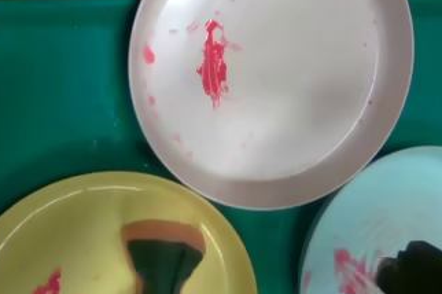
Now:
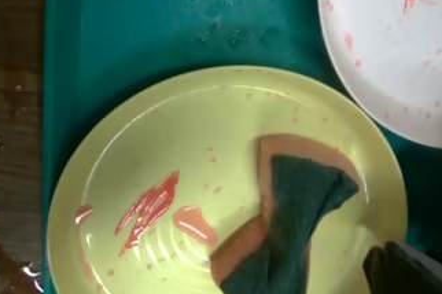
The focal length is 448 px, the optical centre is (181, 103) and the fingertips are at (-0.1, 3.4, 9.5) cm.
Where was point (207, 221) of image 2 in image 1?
out of view
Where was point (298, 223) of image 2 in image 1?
out of view
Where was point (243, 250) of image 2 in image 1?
out of view
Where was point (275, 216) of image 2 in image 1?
[143, 292]
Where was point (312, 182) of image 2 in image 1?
[161, 258]
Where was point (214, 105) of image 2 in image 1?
[79, 206]
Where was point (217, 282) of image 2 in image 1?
out of view
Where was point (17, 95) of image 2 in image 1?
out of view
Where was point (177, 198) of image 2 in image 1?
[63, 291]
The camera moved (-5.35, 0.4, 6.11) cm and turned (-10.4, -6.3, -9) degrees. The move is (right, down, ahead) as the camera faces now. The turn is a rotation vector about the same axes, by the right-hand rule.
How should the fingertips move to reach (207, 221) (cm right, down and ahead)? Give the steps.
Match in image 1: out of view, so can't triangulate
Depth ≈ 24.4 cm
Right of the camera = (x - centre x) × depth / focal length = (207 - 181) × 24.4 / 448 = 1.4 cm
Down from the camera = (y - centre y) × depth / focal length = (221 - 103) × 24.4 / 448 = 6.4 cm
Offset = (right, down, depth) - fingertips = (1.4, 6.4, 24.4) - (-0.1, 3.4, 9.5) = (1.5, 3.0, 14.9) cm
Between the fingers? no
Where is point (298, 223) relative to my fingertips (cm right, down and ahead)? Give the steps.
Match in image 1: out of view, so can't triangulate
Depth ≈ 21.3 cm
Right of the camera = (x - centre x) × depth / focal length = (298 - 181) × 21.3 / 448 = 5.6 cm
Down from the camera = (y - centre y) × depth / focal length = (223 - 103) × 21.3 / 448 = 5.7 cm
Offset = (right, down, depth) - fingertips = (5.6, 5.7, 21.3) - (-0.1, 3.4, 9.5) = (5.7, 2.3, 11.8) cm
Between the fingers? no
